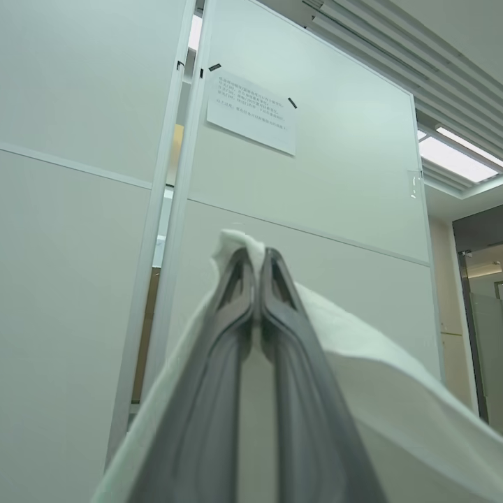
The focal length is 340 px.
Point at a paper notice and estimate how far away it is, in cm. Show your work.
Position in the image: (251, 112)
Edges: (207, 91), (296, 130)
Size in the image = sqrt((296 - 207)^2 + (130 - 91)^2) = 97 px
Real size: about 31.1 cm
Distance from the camera = focal length * real size / size in the image = 340 * 31.1 / 97 = 109.0 cm
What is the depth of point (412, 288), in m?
1.23
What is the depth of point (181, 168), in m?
0.87
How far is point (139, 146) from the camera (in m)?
0.83
